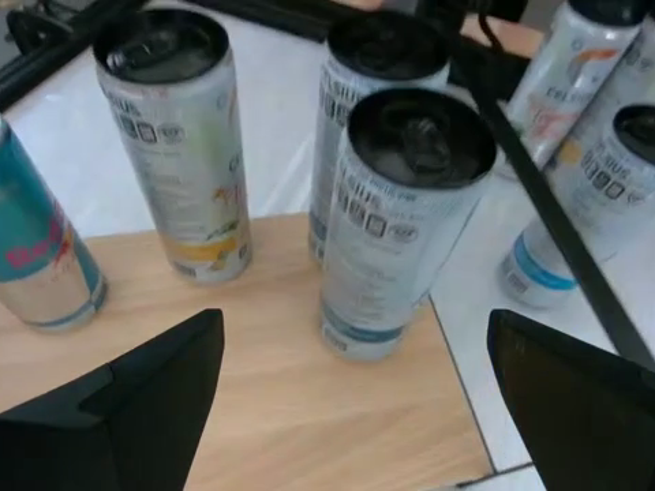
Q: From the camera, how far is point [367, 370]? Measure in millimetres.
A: 269
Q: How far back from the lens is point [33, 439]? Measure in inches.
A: 1.7
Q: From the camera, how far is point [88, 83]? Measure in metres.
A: 0.467
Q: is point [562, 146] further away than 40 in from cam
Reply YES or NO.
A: NO.
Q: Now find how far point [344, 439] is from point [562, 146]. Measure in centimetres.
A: 33.1
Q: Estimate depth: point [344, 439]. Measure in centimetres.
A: 24.6
